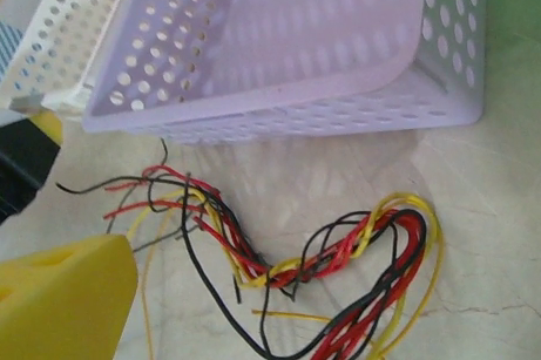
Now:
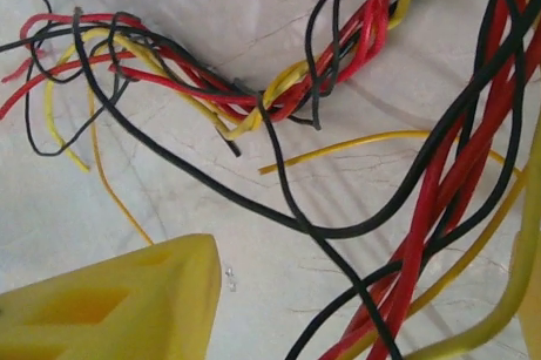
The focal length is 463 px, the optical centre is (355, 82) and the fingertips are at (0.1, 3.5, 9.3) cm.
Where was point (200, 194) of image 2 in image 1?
[201, 322]
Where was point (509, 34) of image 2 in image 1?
[386, 279]
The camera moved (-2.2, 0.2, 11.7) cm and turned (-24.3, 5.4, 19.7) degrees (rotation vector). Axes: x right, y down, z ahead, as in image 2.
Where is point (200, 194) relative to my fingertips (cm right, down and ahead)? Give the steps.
In image 1: (201, 322)
Lens distortion: too large to triangulate
Depth ~ 19.8 cm
Right of the camera = (x - centre x) * depth / focal length = (200 - 355) * 19.8 / 463 = -6.6 cm
Down from the camera = (y - centre y) * depth / focal length = (194 - 82) * 19.8 / 463 = 4.8 cm
From the fingertips = (right, down, depth) - fingertips = (-6.6, 4.8, 19.8) - (0.1, 3.5, 9.3) = (-6.7, 1.3, 10.5) cm
Would the fingertips close on that exact spot? no
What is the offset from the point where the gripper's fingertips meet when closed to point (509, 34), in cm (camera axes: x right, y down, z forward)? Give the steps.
In image 1: (386, 279)
Lens distortion: small
With the camera's turn undone = (386, 279) rotated by (24.3, -5.4, -19.7) degrees = (369, 62)
Parallax in x = 369 - 509 = -140 px
Pixels from centre = 369 - 355 = 14 px
Depth = (focal length * move right - pixels from centre * move ahead) / parallax = (463 * (-2.2) - 14 * 11.7) / (-140) = (-1018.6 - 163.8) / (-140) = -1182.4 / (-140) = 8.4 cm
Right of the camera = (x - centre x) * depth / focal length = (509 - 355) * 8.4 / 463 = 2.8 cm
Down from the camera = (y - centre y) * depth / focal length = (34 - 82) * 8.4 / 463 = -0.9 cm
From the fingertips = (right, down, depth) - fingertips = (2.8, -0.9, 8.4) - (0.1, 3.5, 9.3) = (2.7, -4.4, -0.9) cm
Would the fingertips close on that exact spot? no
